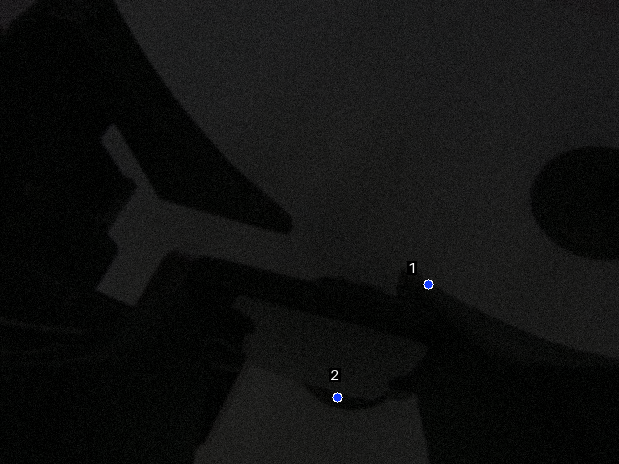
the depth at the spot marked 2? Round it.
The range from the camera to the spot marked 2 is 34 centimeters.
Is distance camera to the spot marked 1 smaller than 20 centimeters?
yes
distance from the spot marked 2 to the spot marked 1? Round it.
A string stretched from the spot marked 2 to the spot marked 1 would measure 25 centimeters.
